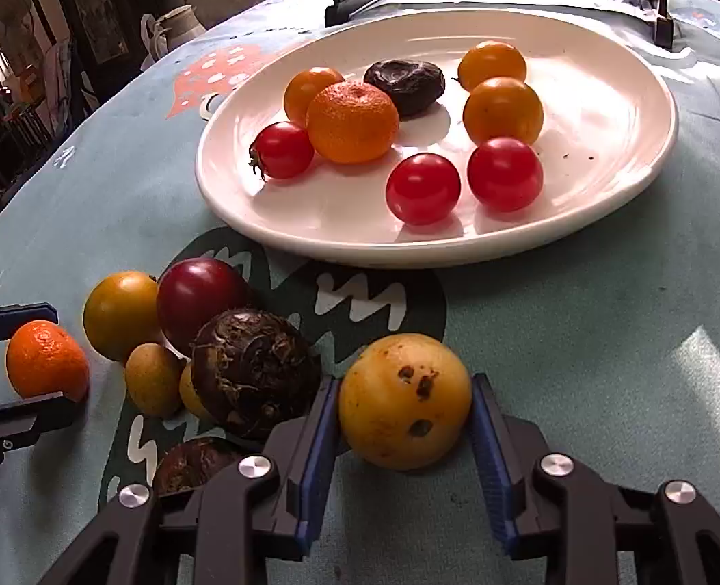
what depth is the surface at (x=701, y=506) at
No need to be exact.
2 inches
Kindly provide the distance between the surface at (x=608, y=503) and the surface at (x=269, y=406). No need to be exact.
4 inches
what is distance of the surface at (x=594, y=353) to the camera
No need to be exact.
5 inches
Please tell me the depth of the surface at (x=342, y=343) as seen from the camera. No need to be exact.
6 inches
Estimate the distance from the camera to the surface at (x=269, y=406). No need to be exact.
5 inches
